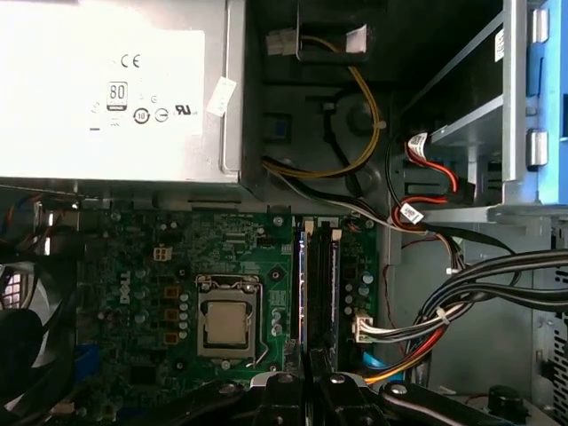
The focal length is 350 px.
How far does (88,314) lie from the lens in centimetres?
28.0

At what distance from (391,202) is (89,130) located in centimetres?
22.4

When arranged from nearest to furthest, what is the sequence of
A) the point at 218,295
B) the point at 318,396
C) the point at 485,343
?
the point at 318,396 → the point at 218,295 → the point at 485,343

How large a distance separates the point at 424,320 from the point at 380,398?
0.501 ft

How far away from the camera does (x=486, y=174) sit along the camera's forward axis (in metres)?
0.29

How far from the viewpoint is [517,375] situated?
0.30 meters

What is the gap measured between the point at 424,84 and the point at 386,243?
0.13 meters

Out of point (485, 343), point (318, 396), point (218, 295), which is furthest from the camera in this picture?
point (485, 343)

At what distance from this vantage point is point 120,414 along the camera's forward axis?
28.0cm

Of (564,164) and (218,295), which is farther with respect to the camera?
(218,295)

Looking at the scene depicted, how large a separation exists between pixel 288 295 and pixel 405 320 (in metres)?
0.10

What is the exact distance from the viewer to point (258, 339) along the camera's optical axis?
279mm

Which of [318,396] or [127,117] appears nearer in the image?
[318,396]

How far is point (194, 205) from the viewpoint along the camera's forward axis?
0.957 feet

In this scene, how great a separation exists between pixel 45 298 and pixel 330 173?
0.669ft

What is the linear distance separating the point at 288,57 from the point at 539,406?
353 mm

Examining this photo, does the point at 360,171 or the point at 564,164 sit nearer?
the point at 564,164

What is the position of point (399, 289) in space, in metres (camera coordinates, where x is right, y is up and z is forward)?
(0.098, -0.061, 0.296)

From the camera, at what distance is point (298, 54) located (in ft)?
0.47

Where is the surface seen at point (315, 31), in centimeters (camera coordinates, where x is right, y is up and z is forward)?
(1.4, 7.9, 14.8)

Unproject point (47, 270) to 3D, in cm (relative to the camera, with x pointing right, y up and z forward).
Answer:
(-14.4, -3.2, 21.2)

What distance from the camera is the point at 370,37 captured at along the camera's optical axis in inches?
5.68

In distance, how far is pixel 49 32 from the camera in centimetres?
14.3
